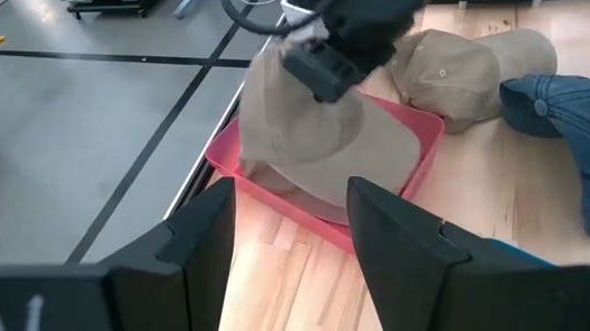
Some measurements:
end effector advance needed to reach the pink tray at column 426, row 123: 33.1 cm.
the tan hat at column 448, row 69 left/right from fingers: Right by 23.3 cm.
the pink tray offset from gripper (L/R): Right by 19.5 cm.
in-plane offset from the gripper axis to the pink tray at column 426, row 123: Right by 19.5 cm, down by 8.8 cm.
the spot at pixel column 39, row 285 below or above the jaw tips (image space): Below.
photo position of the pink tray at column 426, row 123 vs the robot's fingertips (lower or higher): Higher.
